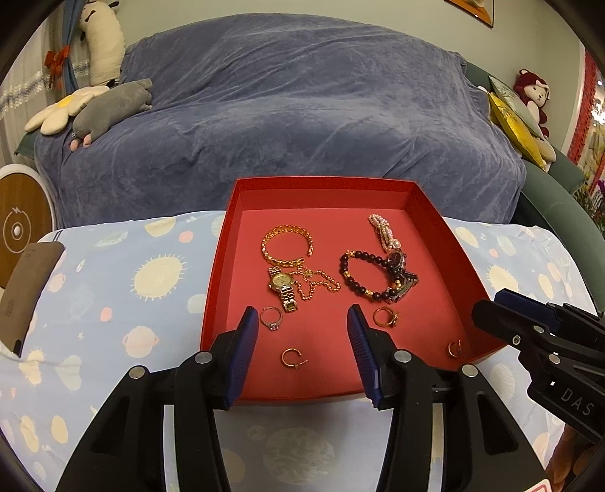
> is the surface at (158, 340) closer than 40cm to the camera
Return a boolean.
true
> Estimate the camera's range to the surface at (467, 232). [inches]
~12in
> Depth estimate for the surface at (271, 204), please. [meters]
~0.30m
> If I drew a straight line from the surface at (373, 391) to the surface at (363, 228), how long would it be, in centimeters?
~24cm
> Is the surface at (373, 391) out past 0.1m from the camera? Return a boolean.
false
